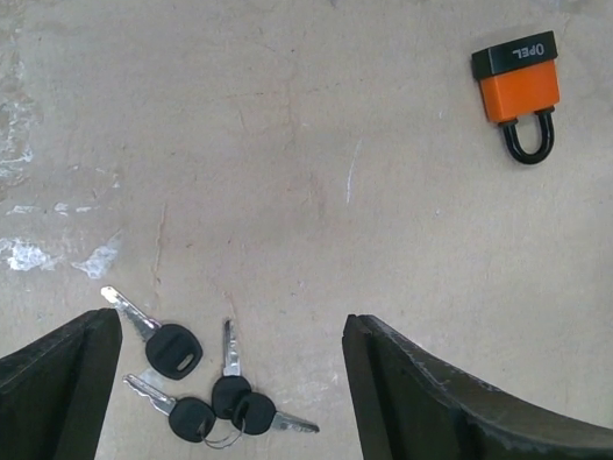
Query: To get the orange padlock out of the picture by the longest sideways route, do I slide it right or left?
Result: left
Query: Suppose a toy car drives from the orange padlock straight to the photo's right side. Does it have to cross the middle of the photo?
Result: no
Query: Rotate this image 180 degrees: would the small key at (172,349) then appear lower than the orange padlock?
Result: no
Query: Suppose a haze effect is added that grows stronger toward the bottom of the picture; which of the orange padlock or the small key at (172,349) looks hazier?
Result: the small key
